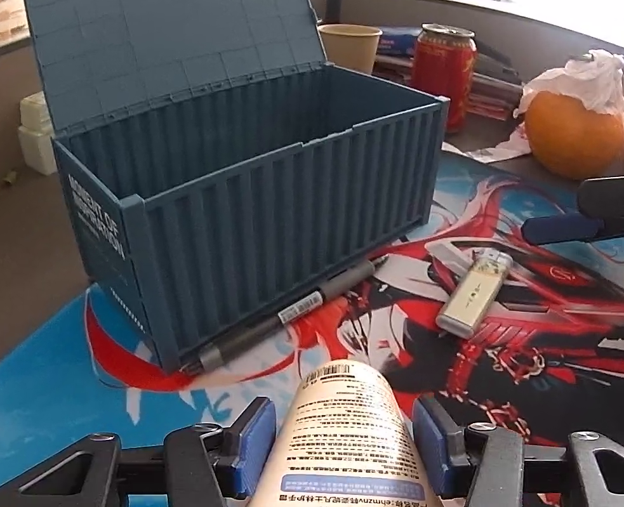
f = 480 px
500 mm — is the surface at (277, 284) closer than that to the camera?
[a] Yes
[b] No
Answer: [a]
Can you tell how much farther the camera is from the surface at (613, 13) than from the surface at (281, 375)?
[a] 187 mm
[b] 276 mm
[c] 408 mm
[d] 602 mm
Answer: [b]
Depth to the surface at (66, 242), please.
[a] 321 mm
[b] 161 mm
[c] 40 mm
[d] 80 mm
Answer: [a]
